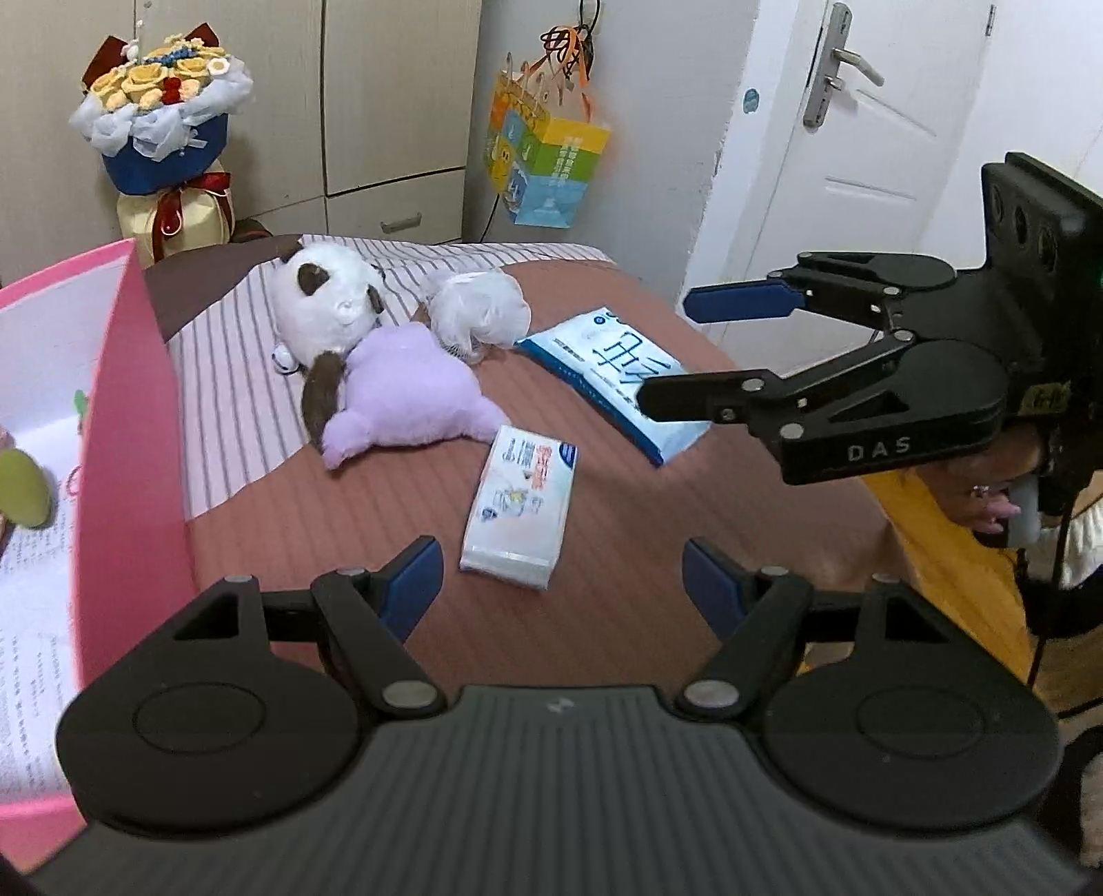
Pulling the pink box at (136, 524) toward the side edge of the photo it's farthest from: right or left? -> right
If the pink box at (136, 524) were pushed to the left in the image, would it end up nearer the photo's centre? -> no
